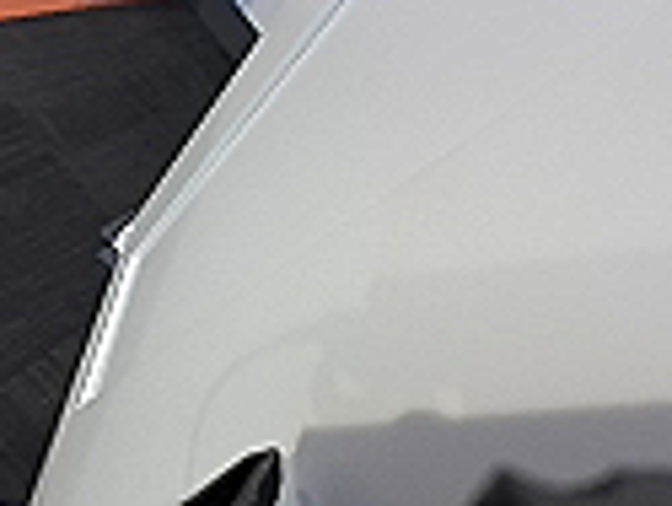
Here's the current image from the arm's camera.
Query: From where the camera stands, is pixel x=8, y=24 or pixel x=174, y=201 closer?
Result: pixel x=174, y=201
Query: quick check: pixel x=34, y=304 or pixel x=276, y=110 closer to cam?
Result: pixel x=276, y=110
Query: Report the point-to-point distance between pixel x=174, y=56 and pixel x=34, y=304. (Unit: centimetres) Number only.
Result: 58.2
